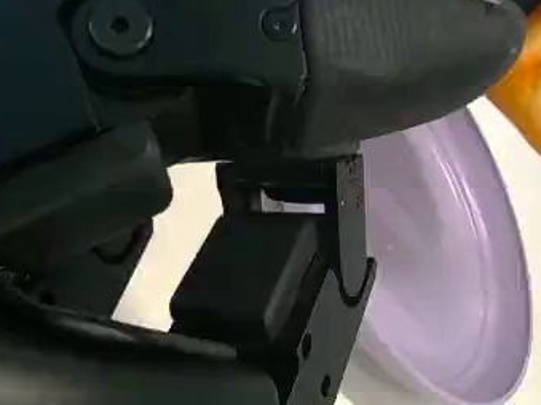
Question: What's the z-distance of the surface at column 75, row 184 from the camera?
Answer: 6.8 cm.

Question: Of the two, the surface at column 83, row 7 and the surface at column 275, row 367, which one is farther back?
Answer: The surface at column 275, row 367.

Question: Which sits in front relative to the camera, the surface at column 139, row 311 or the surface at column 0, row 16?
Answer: The surface at column 0, row 16.

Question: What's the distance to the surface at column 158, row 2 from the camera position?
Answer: 7.1 cm.

